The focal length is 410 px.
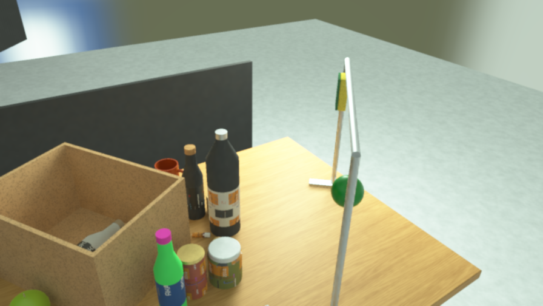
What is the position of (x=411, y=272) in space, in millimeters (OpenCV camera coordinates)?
(361, 306, 1067)

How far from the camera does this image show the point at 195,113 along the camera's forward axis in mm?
1734

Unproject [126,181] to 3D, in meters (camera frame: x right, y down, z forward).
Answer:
(-0.388, 0.075, 1.109)

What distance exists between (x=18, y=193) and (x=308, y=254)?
0.76 meters

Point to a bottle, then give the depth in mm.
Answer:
[223,187], 1075 mm

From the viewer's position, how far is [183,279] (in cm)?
90.3

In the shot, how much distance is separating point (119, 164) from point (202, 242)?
304 millimetres

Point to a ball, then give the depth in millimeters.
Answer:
(341, 189), 816 millimeters

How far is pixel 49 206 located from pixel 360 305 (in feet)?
2.85

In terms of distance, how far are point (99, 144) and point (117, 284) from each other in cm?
81.3

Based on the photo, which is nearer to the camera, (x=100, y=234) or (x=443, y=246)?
(x=100, y=234)

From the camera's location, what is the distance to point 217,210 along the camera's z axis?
3.663ft

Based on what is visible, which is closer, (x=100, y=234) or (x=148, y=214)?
(x=148, y=214)

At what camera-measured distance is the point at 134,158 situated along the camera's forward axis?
5.458 feet

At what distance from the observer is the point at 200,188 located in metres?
1.18

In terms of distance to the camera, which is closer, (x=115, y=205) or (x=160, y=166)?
(x=115, y=205)

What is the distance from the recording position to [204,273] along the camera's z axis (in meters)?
0.96

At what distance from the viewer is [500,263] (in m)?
2.18

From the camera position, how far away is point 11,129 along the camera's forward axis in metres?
1.36

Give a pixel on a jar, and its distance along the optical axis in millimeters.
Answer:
(225, 263), 959 millimeters
